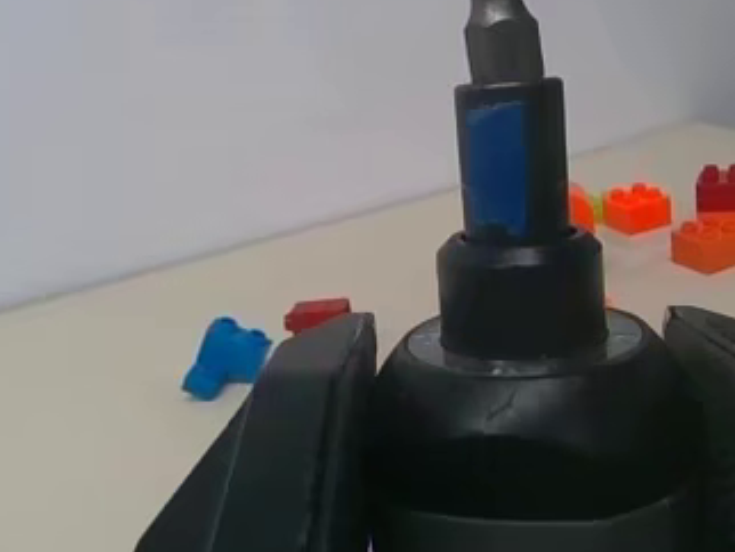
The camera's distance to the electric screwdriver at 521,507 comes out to 8 centimetres.
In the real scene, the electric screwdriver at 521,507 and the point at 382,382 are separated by 2 centimetres, point to point.
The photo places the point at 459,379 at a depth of 8 centimetres.
